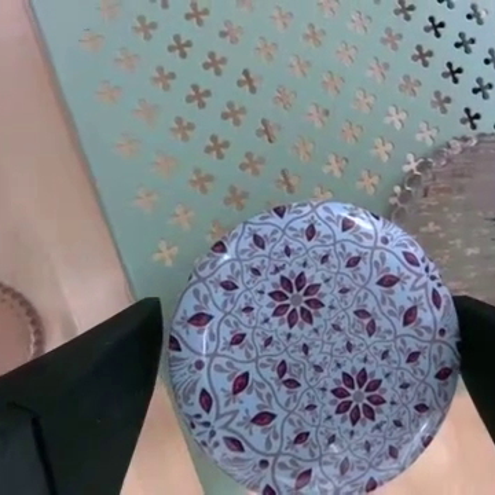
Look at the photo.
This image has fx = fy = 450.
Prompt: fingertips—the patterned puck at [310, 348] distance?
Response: Something like 0.021 m.

